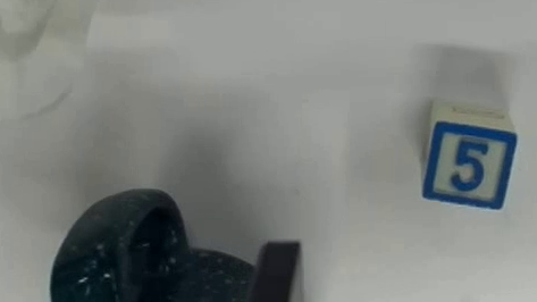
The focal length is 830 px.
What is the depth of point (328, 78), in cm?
31.8
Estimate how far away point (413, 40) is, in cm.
31.2
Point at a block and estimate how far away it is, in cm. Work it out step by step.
Pixel: (471, 132)
Edge pixels: (461, 204), (476, 106)
Size in the image = sqrt((476 - 461)^2 + (204 - 106)^2) = 99 px
True size ≈ 3.8 cm
Distance from the camera = focal length * true size / size in the image = 830 * 3.8 / 99 = 31.9 cm
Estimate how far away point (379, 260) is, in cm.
34.3
